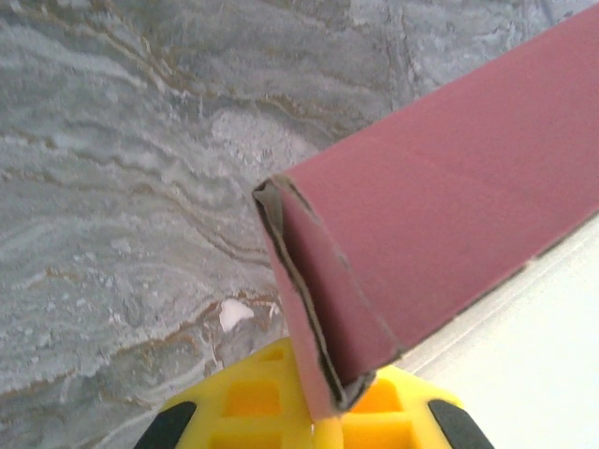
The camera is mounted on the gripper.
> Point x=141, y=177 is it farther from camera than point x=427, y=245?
Yes.
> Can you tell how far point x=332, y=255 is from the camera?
About 0.062 m.
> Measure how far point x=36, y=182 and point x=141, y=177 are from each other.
About 0.051 m.
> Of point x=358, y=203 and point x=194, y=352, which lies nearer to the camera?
Point x=358, y=203.
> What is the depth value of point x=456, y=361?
About 0.163 m.
